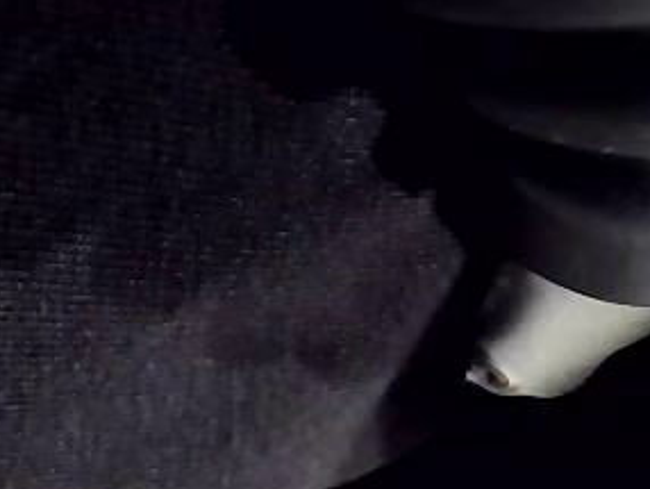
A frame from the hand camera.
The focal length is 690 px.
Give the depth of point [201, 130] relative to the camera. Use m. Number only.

0.069

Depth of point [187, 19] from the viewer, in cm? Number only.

6.6

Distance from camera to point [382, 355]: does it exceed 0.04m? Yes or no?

yes

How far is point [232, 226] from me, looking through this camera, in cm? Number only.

6.9

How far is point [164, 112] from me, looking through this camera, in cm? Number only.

6.6

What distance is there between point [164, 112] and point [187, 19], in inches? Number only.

0.3

